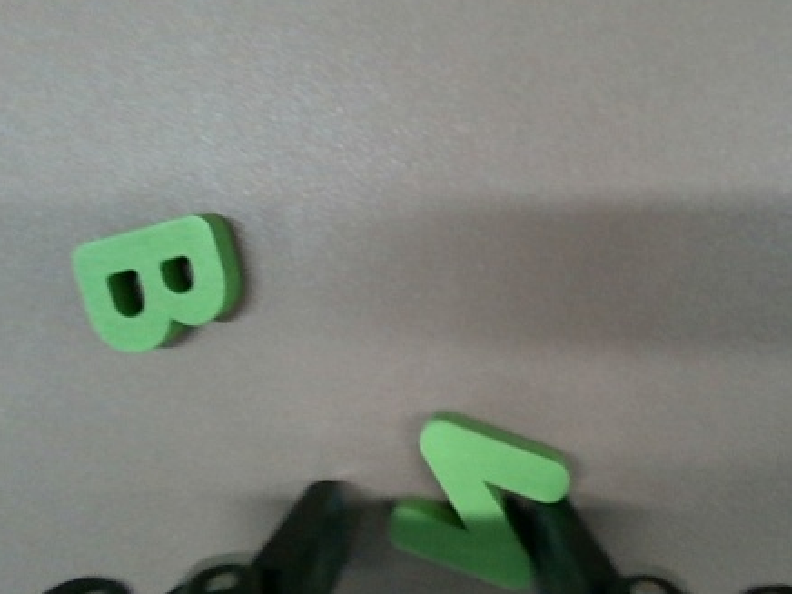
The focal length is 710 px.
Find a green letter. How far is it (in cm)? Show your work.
Position in the image: (153, 280)
Endpoints: (85, 305), (239, 264)
Size in pixels = sqrt((239 - 85)^2 + (305 - 264)^2) = 159 px
Real size: about 3.3 cm
Distance from the camera = focal length * real size / size in pixels = 710 * 3.3 / 159 = 14.7 cm
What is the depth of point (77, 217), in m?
0.15
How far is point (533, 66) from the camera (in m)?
0.14
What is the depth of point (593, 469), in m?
0.15
